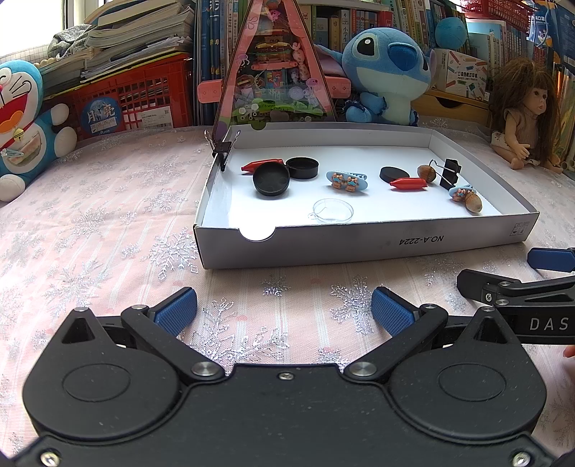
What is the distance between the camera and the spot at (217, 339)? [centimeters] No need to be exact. ~13 cm
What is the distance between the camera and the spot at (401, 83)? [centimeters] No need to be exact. ~32 cm
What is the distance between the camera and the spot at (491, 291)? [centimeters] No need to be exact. ~11 cm
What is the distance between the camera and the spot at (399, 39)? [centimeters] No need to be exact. ~29 cm
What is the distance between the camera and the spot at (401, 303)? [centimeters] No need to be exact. ~11 cm
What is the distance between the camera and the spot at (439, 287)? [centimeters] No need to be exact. ~16 cm
